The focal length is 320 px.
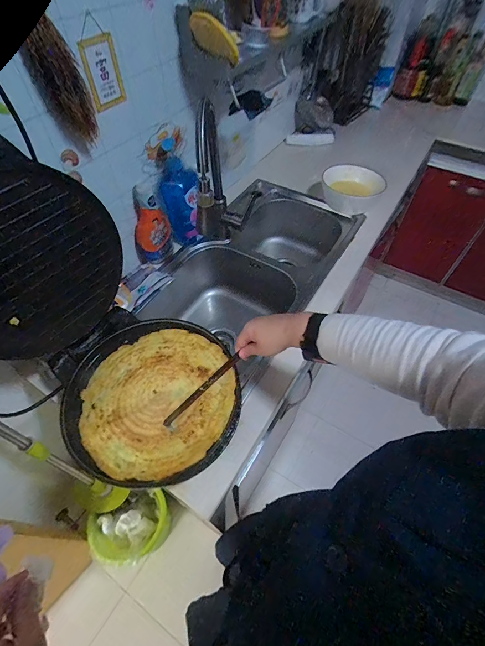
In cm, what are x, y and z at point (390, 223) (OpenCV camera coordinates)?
(80.3, -54.4, 174.4)

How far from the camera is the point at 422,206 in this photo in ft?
5.562

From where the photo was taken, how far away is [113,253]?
61.8cm

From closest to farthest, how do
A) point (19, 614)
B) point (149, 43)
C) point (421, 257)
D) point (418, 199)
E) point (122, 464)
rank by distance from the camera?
point (19, 614), point (122, 464), point (149, 43), point (418, 199), point (421, 257)

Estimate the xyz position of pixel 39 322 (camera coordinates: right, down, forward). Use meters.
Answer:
(-0.356, 0.000, 0.560)

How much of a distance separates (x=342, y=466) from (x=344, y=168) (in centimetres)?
117.2

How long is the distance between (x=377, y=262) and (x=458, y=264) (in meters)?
0.424

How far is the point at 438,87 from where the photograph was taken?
1433 mm

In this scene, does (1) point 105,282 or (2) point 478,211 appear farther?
(2) point 478,211

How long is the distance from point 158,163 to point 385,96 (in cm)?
128.4

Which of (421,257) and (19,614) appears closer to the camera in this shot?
(19,614)

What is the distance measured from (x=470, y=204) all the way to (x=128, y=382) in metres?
1.769

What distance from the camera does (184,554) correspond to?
1119mm

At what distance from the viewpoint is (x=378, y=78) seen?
4.093 feet

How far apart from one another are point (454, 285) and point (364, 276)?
0.511 meters

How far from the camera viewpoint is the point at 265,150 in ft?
4.059

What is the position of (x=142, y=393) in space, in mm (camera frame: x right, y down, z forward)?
(-186, 131, 596)

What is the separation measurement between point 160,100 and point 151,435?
27.04 inches

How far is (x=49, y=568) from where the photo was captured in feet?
1.147

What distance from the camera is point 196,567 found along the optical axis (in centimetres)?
111.2

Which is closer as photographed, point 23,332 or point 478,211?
point 23,332

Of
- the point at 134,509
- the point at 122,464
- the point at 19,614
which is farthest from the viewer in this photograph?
the point at 134,509

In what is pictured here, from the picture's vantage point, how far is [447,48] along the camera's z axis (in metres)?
1.332
